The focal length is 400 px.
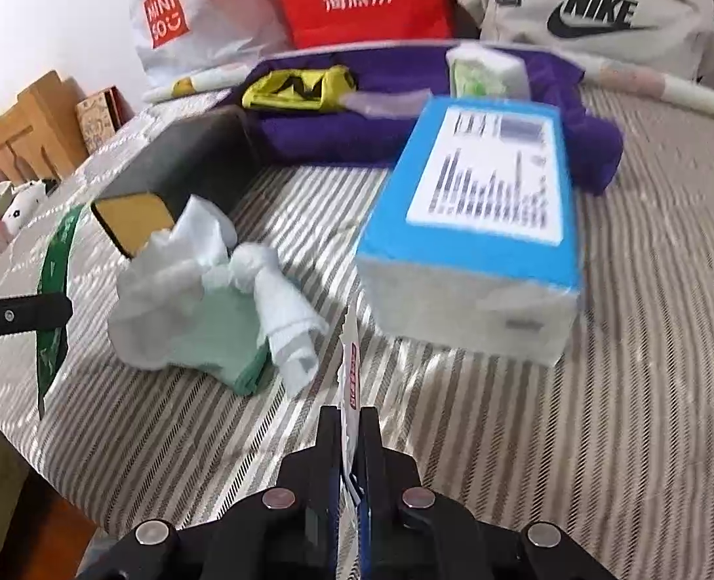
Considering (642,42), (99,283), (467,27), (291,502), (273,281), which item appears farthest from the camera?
(467,27)

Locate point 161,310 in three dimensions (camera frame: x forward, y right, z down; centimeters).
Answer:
(21.8, -11.5, 1.1)

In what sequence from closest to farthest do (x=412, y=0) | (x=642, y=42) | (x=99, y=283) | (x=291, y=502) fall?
(x=291, y=502) → (x=99, y=283) → (x=642, y=42) → (x=412, y=0)

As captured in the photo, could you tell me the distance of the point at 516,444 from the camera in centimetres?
15.3

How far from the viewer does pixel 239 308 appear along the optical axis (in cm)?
21.9

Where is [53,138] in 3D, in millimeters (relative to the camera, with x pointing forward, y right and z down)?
(788, -793, -417)

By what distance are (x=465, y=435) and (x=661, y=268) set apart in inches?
6.46

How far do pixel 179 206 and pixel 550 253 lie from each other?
0.217 metres

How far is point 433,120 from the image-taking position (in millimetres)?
220

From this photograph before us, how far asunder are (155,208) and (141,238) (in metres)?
0.042

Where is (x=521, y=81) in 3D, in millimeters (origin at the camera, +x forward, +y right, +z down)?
(286, 137, -176)

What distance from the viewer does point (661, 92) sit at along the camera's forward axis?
1.064 feet

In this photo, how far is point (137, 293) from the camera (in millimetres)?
217

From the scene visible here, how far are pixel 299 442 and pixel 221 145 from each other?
218 millimetres

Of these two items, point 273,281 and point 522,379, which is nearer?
point 522,379

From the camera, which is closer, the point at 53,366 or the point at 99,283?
the point at 53,366

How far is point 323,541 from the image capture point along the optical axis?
0.064 meters

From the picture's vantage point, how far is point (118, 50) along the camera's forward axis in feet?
2.250

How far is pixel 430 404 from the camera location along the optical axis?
0.174 m

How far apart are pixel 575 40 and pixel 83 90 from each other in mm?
1085

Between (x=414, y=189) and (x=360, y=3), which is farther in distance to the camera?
(x=360, y=3)

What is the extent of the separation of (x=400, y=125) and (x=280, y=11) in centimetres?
42.5

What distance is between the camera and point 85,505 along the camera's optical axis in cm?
16.1
